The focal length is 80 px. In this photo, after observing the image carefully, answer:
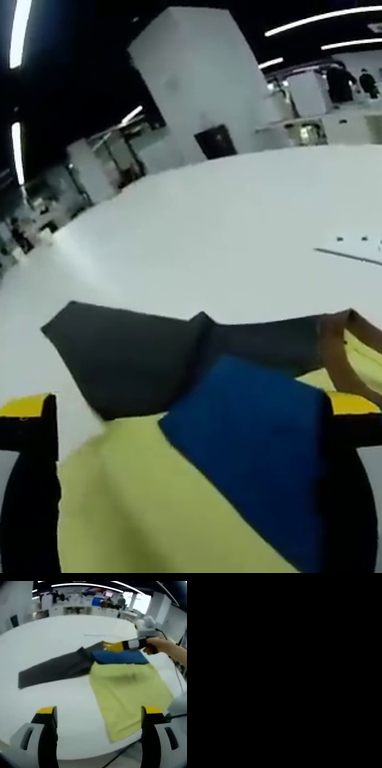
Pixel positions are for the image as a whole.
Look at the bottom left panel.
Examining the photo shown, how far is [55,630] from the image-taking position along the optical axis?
0.495m

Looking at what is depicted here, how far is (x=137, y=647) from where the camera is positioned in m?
0.212

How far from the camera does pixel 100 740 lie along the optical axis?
0.556ft

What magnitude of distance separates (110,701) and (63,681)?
169 millimetres

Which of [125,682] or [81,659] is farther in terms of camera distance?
[81,659]

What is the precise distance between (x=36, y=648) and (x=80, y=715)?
0.397 metres

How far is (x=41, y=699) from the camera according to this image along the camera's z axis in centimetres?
21.7

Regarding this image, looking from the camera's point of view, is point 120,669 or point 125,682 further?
point 120,669

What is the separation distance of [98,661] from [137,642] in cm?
17.6

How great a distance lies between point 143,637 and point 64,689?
1.007 feet

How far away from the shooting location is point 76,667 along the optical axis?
307mm

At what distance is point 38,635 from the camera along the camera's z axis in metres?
0.447

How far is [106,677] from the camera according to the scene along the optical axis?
0.297m

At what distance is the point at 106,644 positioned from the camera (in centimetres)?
43.2

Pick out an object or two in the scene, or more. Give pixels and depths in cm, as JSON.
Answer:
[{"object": "white table", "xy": [48, 631], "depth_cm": 48.1}]

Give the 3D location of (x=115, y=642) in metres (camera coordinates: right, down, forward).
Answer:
(0.131, -0.195, 0.470)

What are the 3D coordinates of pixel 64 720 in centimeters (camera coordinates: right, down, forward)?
(-8.3, 12.8, 19.3)

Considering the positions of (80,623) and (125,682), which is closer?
(125,682)
